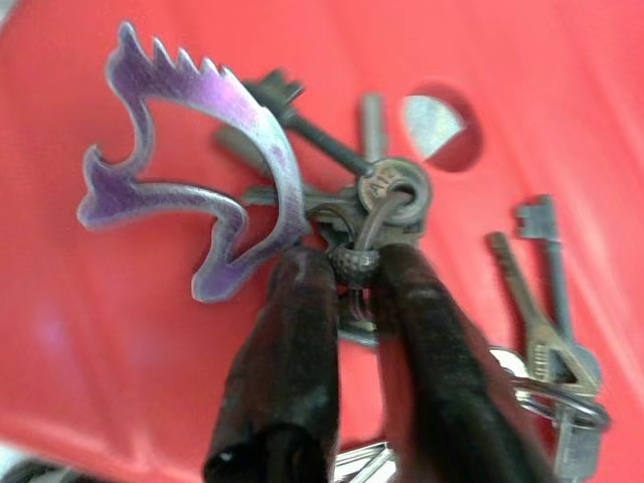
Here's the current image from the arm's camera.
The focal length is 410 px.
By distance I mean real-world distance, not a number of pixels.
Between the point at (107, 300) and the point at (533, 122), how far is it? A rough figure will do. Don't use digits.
Fifteen centimetres.

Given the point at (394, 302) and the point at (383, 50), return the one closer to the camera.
The point at (394, 302).

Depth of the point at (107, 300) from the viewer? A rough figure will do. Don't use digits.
Ten centimetres.

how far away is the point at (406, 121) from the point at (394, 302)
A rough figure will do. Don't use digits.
Eight centimetres.

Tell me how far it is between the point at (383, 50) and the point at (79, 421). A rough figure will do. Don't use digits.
Fourteen centimetres.

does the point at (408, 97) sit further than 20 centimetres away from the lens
No.

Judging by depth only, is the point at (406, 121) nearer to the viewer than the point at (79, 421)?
No.

